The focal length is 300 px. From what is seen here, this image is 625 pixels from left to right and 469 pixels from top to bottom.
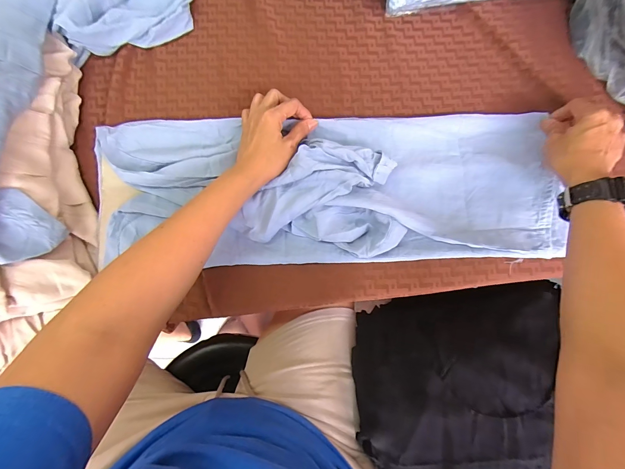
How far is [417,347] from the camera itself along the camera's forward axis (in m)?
0.429

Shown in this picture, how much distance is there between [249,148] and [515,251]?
37.8cm

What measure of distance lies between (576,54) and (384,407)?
1.926 feet

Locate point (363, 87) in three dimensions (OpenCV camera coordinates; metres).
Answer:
(0.079, -0.225, 0.458)

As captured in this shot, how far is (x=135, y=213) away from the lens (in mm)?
398

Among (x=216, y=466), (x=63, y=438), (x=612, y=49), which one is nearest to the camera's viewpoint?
(x=63, y=438)

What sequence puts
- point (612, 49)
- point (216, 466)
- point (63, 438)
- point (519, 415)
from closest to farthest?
point (63, 438) → point (216, 466) → point (519, 415) → point (612, 49)

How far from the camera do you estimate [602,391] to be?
0.235 metres

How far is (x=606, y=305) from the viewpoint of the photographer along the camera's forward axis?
27.7 centimetres

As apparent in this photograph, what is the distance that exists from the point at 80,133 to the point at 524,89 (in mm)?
662

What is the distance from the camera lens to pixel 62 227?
1.229 ft

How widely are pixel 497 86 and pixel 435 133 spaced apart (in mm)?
132

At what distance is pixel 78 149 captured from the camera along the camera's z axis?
1.409 feet

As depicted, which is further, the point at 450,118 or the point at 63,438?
the point at 450,118

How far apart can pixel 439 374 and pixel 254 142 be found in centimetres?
39.4

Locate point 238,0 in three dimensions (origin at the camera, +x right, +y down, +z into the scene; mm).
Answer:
(-117, -369, 470)

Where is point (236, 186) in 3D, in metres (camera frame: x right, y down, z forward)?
(-0.089, -0.056, 0.350)

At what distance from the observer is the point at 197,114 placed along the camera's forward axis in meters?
0.448

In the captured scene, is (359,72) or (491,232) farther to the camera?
(359,72)

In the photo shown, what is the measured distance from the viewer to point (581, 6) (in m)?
0.431

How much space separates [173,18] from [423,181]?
1.443ft

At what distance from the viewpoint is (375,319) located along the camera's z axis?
1.664 ft

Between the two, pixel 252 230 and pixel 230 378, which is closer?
pixel 252 230
